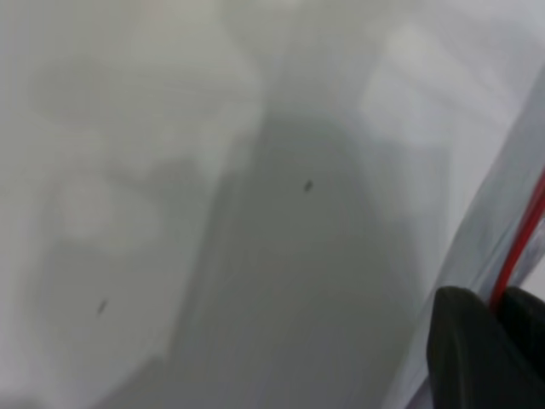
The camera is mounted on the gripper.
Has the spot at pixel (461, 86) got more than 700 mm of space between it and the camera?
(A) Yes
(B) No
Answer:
(B)
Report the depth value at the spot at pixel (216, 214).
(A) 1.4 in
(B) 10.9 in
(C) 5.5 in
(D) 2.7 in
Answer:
(B)
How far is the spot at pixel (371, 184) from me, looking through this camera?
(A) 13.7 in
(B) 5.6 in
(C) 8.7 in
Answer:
(A)
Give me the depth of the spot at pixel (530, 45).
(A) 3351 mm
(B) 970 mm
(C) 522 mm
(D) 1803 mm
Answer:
(C)
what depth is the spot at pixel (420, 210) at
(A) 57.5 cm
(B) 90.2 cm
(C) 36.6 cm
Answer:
(C)
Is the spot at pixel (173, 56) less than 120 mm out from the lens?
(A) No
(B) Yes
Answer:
(A)
